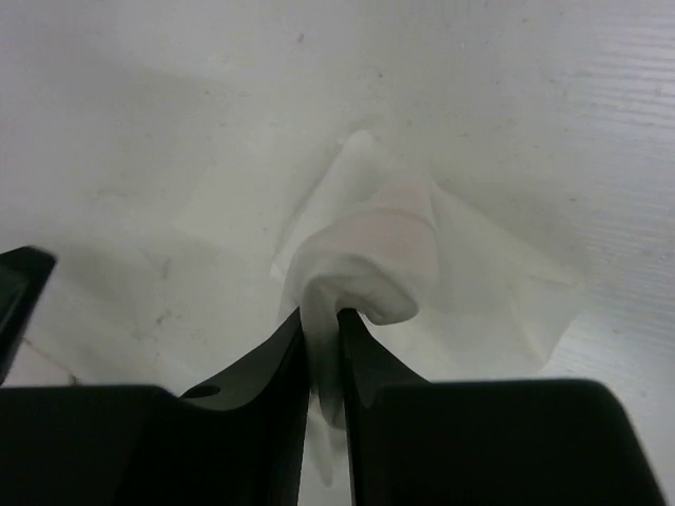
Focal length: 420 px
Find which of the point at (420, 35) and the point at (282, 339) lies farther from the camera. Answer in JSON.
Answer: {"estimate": "point at (420, 35)"}
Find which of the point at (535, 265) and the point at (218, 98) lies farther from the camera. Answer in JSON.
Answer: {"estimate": "point at (218, 98)"}
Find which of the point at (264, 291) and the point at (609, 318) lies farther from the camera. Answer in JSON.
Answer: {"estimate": "point at (264, 291)"}
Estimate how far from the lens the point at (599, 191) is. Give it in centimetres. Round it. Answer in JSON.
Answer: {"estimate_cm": 18}
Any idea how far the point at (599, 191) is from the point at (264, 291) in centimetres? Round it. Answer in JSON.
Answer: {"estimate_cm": 21}
